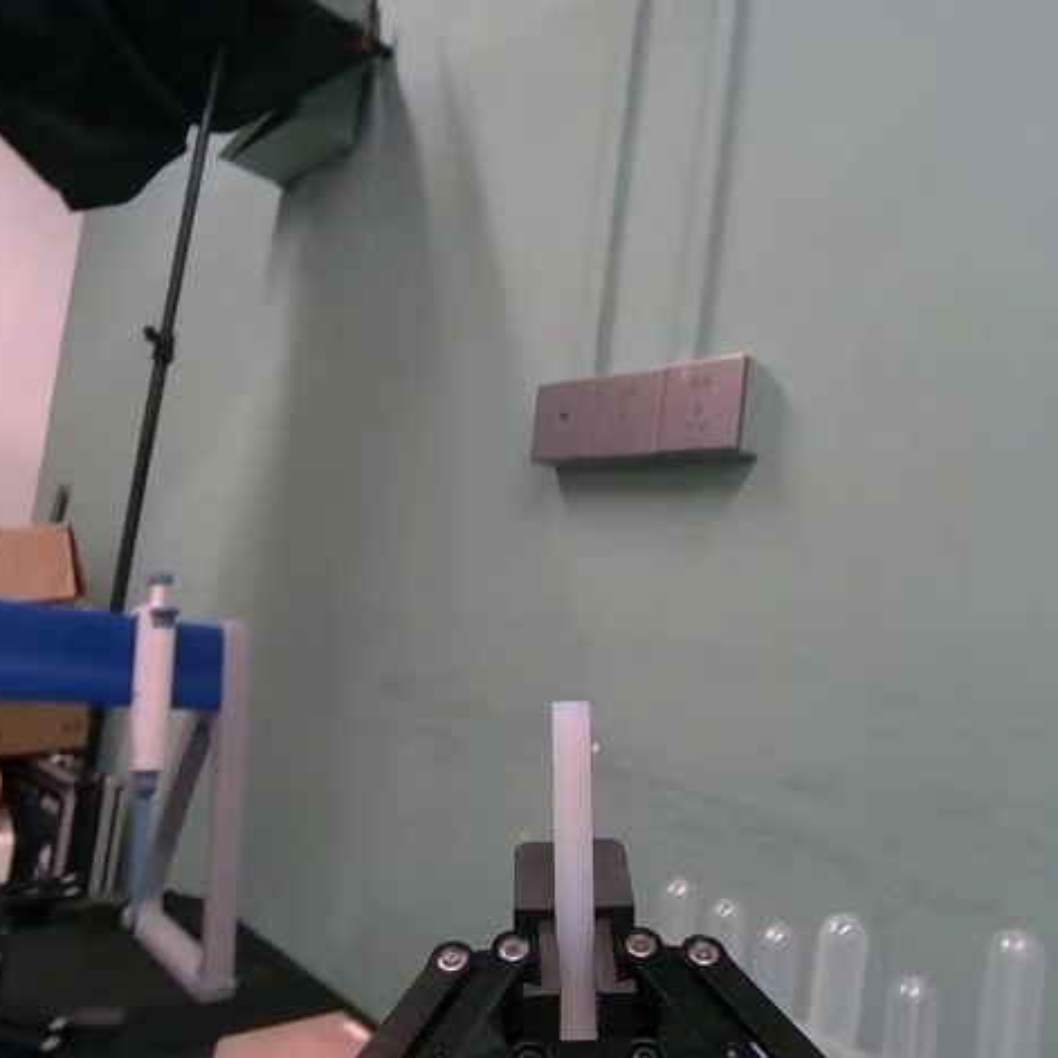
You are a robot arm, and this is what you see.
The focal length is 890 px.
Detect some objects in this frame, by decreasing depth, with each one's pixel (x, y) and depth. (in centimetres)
- wall power socket: [708, 409], 80.9 cm
- clear test tube: [679, 904], 32.9 cm
- clear test tube: [773, 960], 29.2 cm

